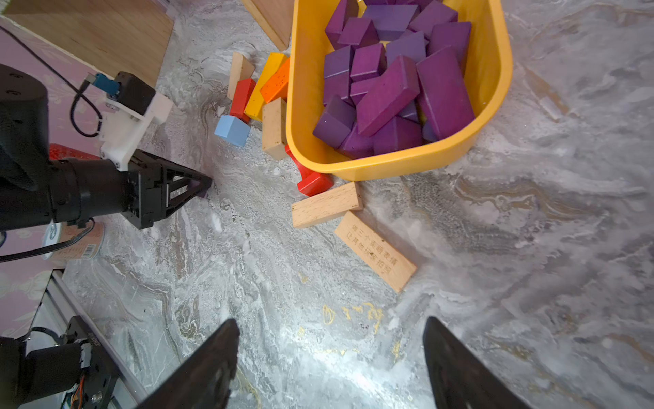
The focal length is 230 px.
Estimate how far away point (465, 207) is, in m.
0.186
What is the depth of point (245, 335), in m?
0.256
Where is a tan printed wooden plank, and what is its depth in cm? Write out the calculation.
Location: (375, 251)
Endpoints: (340, 221), (408, 280)
Size in pixels = √((408 − 340)² + (280 − 221)²) = 90 px
Actual size ≈ 7.4 cm
Distance = focal length × actual size / size in pixels = 230 × 7.4 / 90 = 18.9 cm
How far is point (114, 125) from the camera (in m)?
0.259
